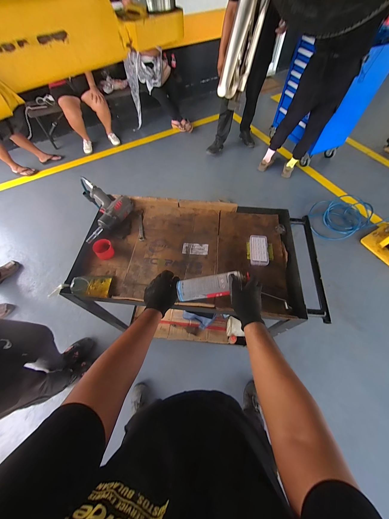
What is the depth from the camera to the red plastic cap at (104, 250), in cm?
76.9
